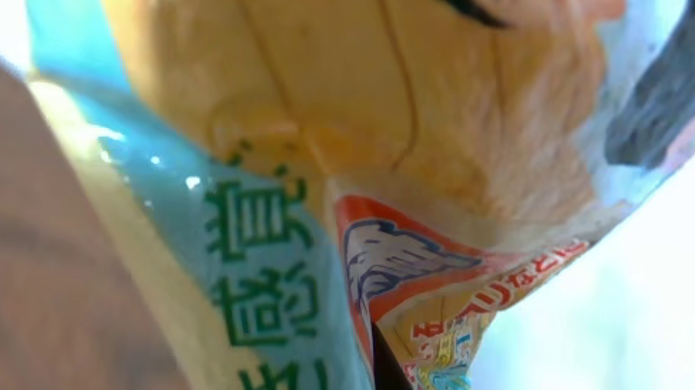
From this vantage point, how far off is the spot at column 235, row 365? 5.2cm.
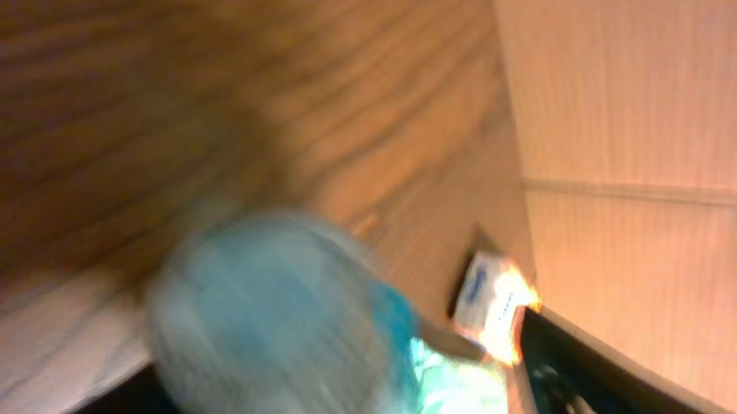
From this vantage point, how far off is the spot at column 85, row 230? 10.2cm.
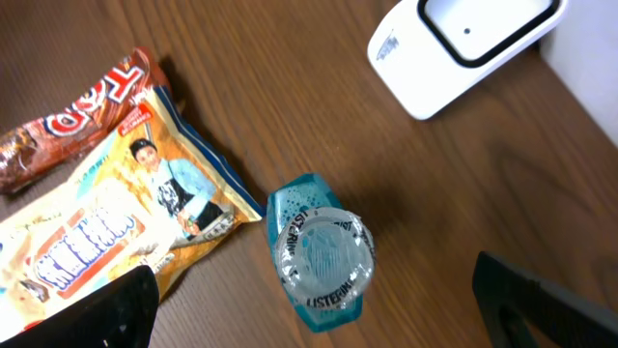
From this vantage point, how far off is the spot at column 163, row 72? 28.7cm.
